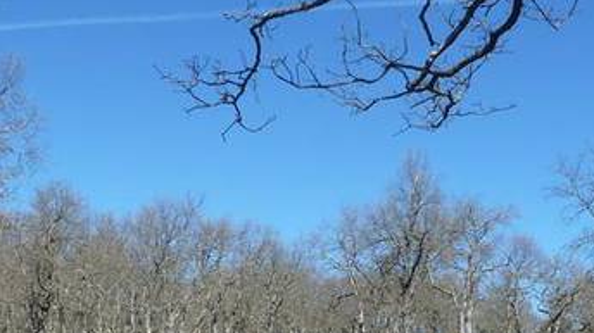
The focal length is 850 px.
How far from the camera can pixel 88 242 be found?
73847 millimetres

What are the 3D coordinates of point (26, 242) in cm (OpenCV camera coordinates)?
(-1949, 546, 6000)

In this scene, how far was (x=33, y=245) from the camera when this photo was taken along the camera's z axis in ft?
190

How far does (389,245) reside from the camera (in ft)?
237

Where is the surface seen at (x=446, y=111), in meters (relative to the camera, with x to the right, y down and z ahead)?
(1.05, -0.38, 6.12)

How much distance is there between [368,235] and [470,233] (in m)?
9.47

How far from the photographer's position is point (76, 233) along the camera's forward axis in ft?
217

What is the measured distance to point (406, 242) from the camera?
69005 mm

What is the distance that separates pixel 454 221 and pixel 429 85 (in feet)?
233

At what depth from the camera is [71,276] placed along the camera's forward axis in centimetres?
6449

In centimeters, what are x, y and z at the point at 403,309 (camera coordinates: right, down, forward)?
(839, 1139, 6719)

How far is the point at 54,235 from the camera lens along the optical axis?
5790cm

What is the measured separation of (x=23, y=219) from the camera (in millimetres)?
62459

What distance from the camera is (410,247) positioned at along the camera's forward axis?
6955 centimetres
